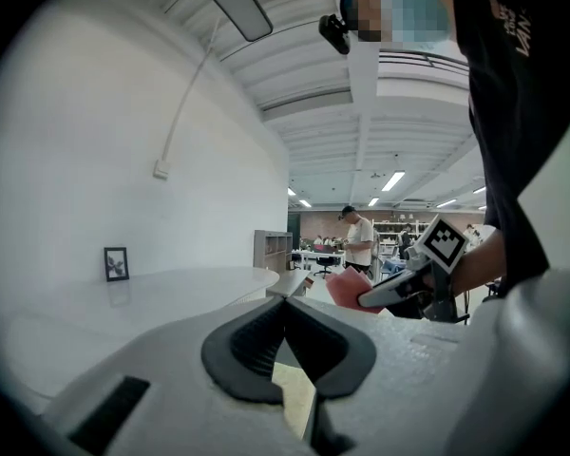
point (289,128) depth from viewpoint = 1.990 metres
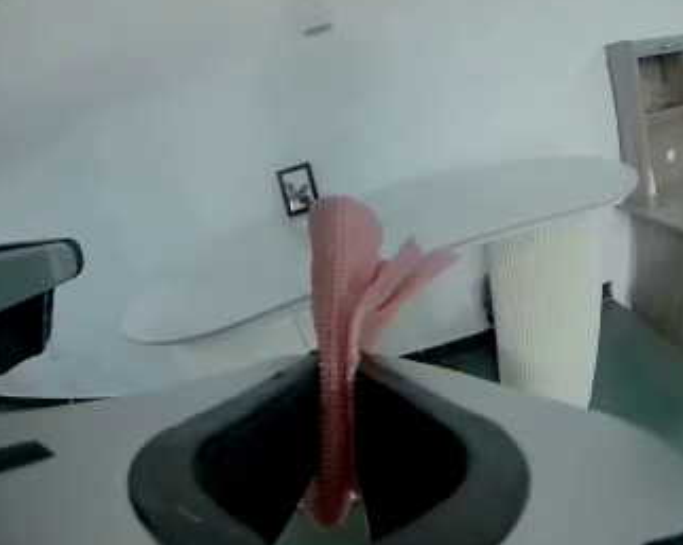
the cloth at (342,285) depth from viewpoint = 0.108 metres
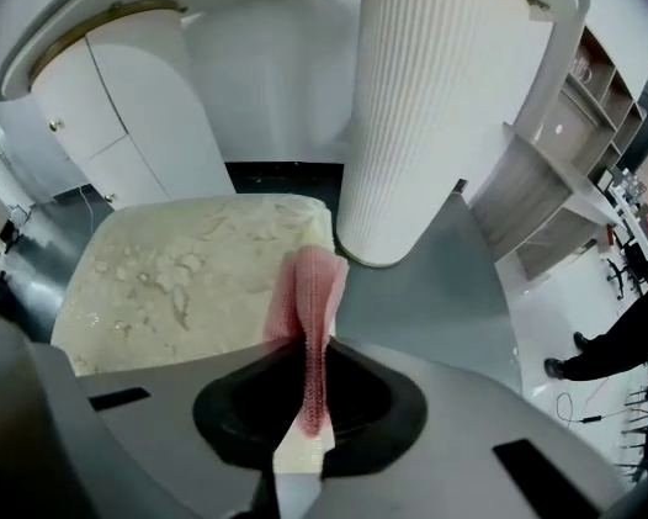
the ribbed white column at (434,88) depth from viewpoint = 0.180 metres
